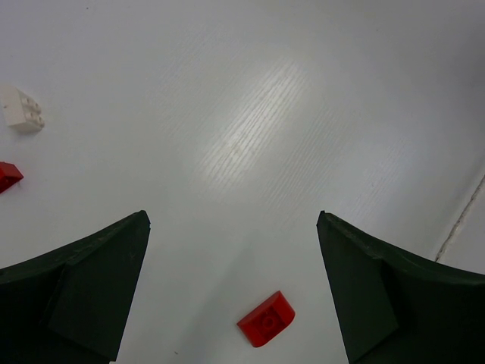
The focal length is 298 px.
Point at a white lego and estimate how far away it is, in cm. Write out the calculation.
Pixel: (21, 110)
Edge pixels: (16, 87), (28, 133)
Size in pixels = sqrt((28 - 16)^2 + (133 - 87)^2) = 48 px
True size: about 4.8 cm
Distance = focal length * true size / size in pixels = 298 * 4.8 / 48 = 29.8 cm
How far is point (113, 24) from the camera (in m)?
0.352
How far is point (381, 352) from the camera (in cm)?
8.3
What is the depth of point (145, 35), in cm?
35.6
